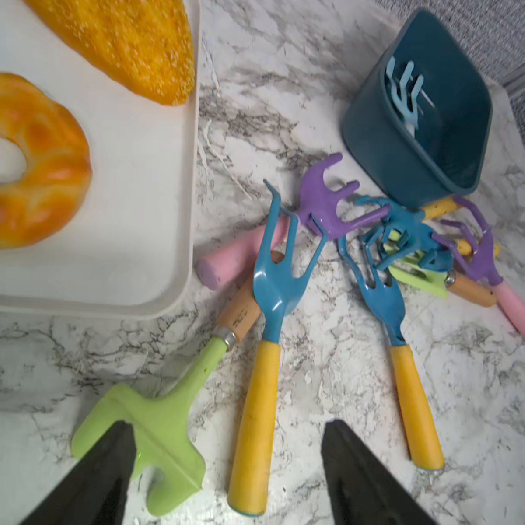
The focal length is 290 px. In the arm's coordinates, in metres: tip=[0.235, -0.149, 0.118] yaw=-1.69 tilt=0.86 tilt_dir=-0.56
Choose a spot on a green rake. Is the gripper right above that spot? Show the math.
Green rake: pixel (159, 413)
Spot straight below the gripper: (160, 402)
Offset right in the image ≈ 0.000 m
Offset up in the image ≈ -0.006 m
Image right, in the arm's axes = (cos(yaw), sin(yaw)) = (cos(-1.69), sin(-1.69)) = (-0.119, -0.993)
Image up, in the arm's axes = (-sin(yaw), cos(yaw)) = (0.993, -0.119)
Move = offset right * image right + offset up * image up = 0.000 * (-0.119, -0.993) + (-0.006) * (0.993, -0.119) = (-0.006, 0.001) m
Goal = tip + move = (0.235, -0.149) + (-0.006, 0.001) = (0.229, -0.148) m
Length of the move = sqrt((-0.006)^2 + 0.001^2) = 0.006 m
Lined up (within 0.02 m)? 0.006 < 0.02, so yes
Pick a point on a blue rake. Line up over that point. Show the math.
Blue rake: pixel (267, 327)
Spot straight below the gripper: (160, 402)
Offset right in the image ≈ 0.077 m
Offset up in the image ≈ 0.042 m
Image right, in the arm's axes = (cos(yaw), sin(yaw)) = (cos(-1.69), sin(-1.69)) = (-0.119, -0.993)
Image up, in the arm's axes = (-sin(yaw), cos(yaw)) = (0.993, -0.119)
Move = offset right * image right + offset up * image up = 0.077 * (-0.119, -0.993) + 0.042 * (0.993, -0.119) = (0.033, -0.081) m
Goal = tip + move = (0.235, -0.149) + (0.033, -0.081) = (0.268, -0.230) m
Length of the move = sqrt(0.033^2 + (-0.081)^2) = 0.087 m
Lined up already (within 0.02 m)? 0.087 >= 0.02, so no
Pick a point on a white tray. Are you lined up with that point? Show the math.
White tray: pixel (113, 304)
Spot straight below the gripper: (160, 402)
Offset right in the image ≈ -0.028 m
Offset up in the image ≈ 0.054 m
Image right, in the arm's axes = (cos(yaw), sin(yaw)) = (cos(-1.69), sin(-1.69)) = (-0.119, -0.993)
Image up, in the arm's axes = (-sin(yaw), cos(yaw)) = (0.993, -0.119)
Move = offset right * image right + offset up * image up = -0.028 * (-0.119, -0.993) + 0.054 * (0.993, -0.119) = (0.057, 0.021) m
Goal = tip + move = (0.235, -0.149) + (0.057, 0.021) = (0.292, -0.128) m
Length of the move = sqrt(0.057^2 + 0.021^2) = 0.061 m
Lined up (within 0.02 m)? 0.061 >= 0.02, so no
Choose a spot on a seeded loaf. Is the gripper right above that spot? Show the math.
Seeded loaf: pixel (132, 40)
Spot straight below the gripper: (160, 402)
Offset right in the image ≈ -0.035 m
Offset up in the image ≈ 0.220 m
Image right, in the arm's axes = (cos(yaw), sin(yaw)) = (cos(-1.69), sin(-1.69)) = (-0.119, -0.993)
Image up, in the arm's axes = (-sin(yaw), cos(yaw)) = (0.993, -0.119)
Move = offset right * image right + offset up * image up = -0.035 * (-0.119, -0.993) + 0.220 * (0.993, -0.119) = (0.223, 0.009) m
Goal = tip + move = (0.235, -0.149) + (0.223, 0.009) = (0.458, -0.140) m
Length of the move = sqrt(0.223^2 + 0.009^2) = 0.223 m
Lined up (within 0.02 m)? 0.223 >= 0.02, so no
